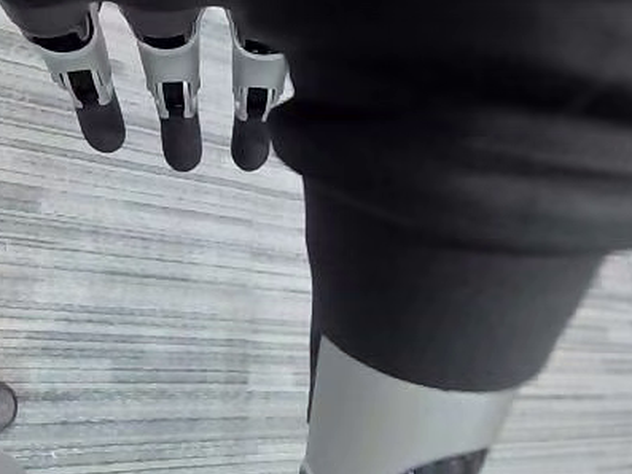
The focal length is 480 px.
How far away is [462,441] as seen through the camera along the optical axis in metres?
0.072

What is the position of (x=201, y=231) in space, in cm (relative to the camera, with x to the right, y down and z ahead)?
(-15.2, -0.7, 62.4)

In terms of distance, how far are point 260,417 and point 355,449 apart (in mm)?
607

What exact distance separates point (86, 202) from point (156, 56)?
0.464m

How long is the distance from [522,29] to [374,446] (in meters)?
0.054

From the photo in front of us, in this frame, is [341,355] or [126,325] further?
[126,325]

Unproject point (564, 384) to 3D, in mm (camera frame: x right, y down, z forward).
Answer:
(454, 271, 947)

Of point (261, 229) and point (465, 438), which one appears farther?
point (261, 229)

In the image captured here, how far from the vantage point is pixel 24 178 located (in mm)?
524

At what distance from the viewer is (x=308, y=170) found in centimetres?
6.1

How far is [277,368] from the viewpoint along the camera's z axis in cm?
65.4

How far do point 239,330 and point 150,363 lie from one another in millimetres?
121

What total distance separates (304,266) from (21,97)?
0.418 metres

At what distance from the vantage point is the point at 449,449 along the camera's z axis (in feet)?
0.235

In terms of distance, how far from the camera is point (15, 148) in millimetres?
523

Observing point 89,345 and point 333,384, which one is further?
point 89,345

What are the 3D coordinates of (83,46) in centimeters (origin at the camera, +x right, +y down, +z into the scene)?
(-6.5, -5.3, 12.8)

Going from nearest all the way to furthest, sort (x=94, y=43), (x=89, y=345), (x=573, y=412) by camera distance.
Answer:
(x=94, y=43) < (x=89, y=345) < (x=573, y=412)

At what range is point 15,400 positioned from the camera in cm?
49.4

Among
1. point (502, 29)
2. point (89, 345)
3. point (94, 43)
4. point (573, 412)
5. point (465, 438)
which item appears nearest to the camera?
point (502, 29)

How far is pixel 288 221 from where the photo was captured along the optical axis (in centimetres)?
69.1

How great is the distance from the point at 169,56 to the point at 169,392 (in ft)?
1.690

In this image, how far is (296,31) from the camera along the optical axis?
58 millimetres
